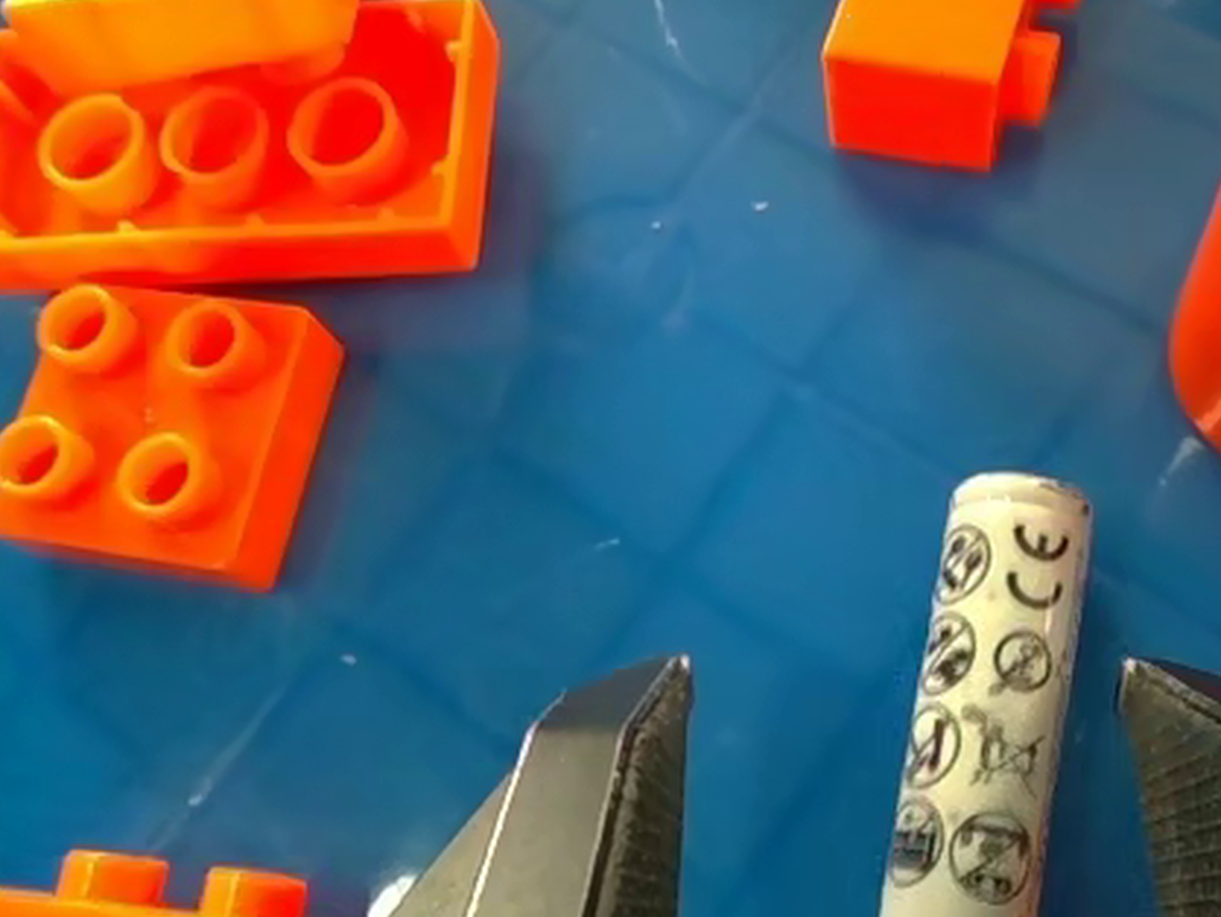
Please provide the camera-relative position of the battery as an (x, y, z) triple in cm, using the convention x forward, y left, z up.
11.2, -2.7, 0.8
